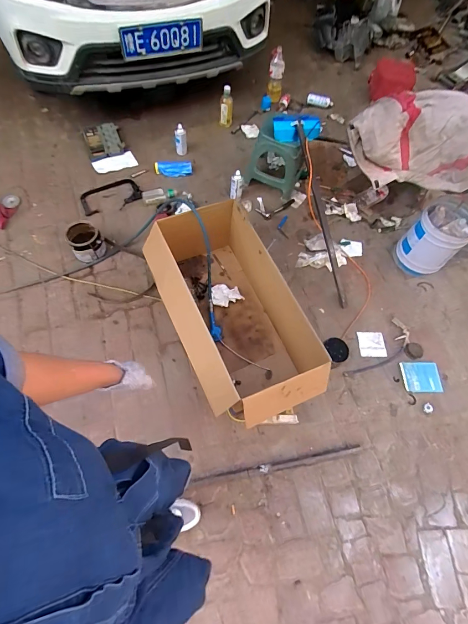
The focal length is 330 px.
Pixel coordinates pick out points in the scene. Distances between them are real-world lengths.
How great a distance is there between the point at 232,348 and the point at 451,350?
1.059 meters

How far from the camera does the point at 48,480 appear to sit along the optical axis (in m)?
0.229

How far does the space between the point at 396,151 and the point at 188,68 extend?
135.8 centimetres

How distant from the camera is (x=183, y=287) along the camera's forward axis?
1435 millimetres

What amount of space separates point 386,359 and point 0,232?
2059mm

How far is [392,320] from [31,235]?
6.389ft

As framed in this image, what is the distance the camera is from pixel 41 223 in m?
1.815

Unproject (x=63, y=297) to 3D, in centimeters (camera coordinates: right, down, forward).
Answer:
(-83.4, -7.0, 162.6)

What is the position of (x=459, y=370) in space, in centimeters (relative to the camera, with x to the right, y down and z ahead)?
(106.3, 27.5, 155.8)

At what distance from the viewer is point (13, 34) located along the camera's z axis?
1.853 meters

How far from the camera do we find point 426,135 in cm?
153.3

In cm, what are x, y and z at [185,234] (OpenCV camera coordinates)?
(-22.7, -36.0, 154.6)

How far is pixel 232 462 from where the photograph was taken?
1334 millimetres

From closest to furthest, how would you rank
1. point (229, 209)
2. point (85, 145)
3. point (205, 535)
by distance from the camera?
point (205, 535) → point (229, 209) → point (85, 145)

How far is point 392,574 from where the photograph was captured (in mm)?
1173

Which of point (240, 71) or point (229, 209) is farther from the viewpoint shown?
point (240, 71)

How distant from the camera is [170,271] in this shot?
4.848 feet

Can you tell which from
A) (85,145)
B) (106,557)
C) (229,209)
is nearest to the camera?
(106,557)

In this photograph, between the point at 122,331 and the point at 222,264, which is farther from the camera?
the point at 222,264

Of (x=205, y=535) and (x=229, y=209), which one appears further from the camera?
(x=229, y=209)

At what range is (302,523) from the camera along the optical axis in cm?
123.5

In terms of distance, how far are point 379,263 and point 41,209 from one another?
1909 mm

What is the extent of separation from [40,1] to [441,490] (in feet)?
9.662
